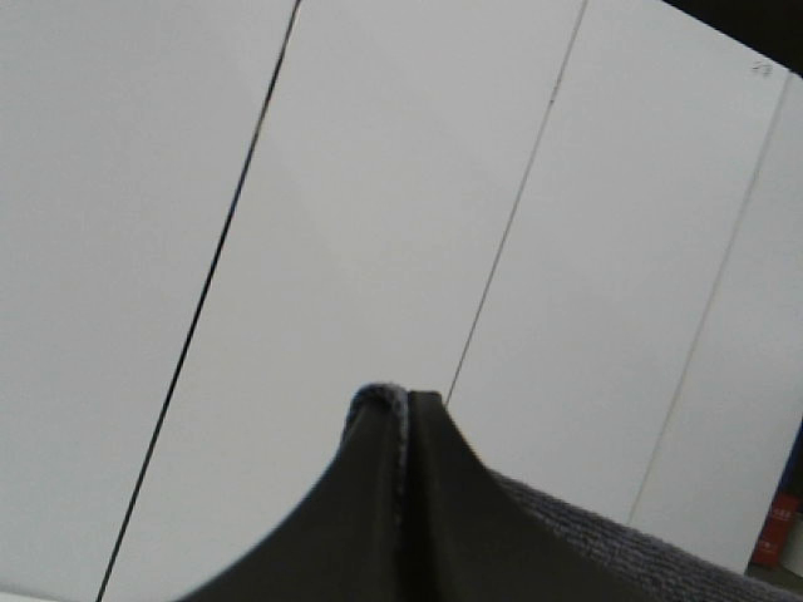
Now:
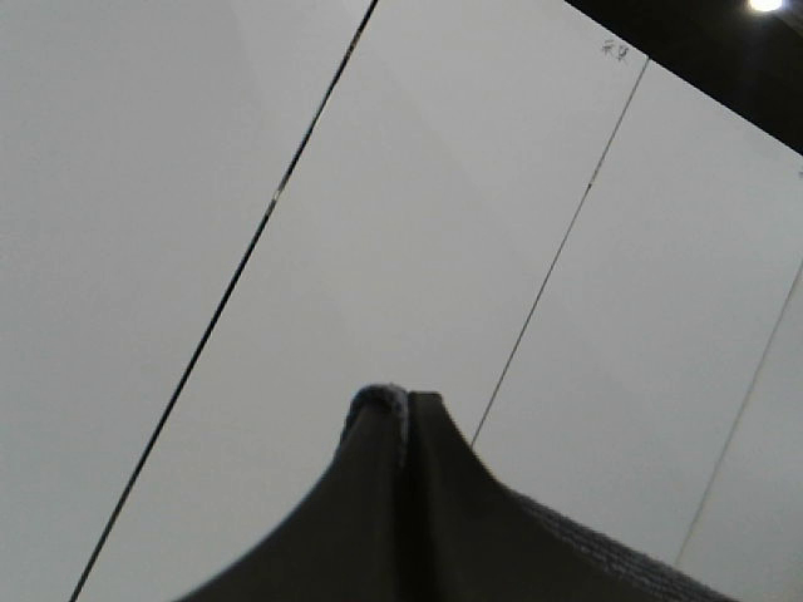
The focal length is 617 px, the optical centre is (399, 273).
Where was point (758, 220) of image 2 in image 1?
[714, 118]
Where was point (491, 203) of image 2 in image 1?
[456, 130]
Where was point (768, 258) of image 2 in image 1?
[724, 154]
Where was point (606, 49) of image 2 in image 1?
out of view
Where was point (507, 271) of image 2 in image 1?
[477, 193]
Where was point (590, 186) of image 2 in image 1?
[552, 102]
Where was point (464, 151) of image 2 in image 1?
[426, 82]
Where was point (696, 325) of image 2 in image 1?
[658, 224]
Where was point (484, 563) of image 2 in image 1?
on the gripper
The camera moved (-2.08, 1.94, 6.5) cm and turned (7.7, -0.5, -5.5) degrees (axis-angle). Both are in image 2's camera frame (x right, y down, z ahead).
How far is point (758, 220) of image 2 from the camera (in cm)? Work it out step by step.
Match in image 1: (714, 118)
Lens distortion: small
With the camera's turn undone = (714, 118) rotated by (-7.7, 0.5, 5.5) degrees = (723, 233)
Shift in x = 723 - 758 = -35 px
Pixels from centre = 723 - 399 = 324 px
Depth = (focal length * move right - pixels from centre * move ahead) / shift = (617 * (-2.08) - 324 * 6.5) / (-35) = (-1283.36 - 2106) / (-35) = -3389.36 / (-35) = 96.8 cm
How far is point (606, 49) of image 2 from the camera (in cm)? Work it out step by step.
Match in image 1: out of view, so can't triangulate
Depth ≈ 86.1 cm
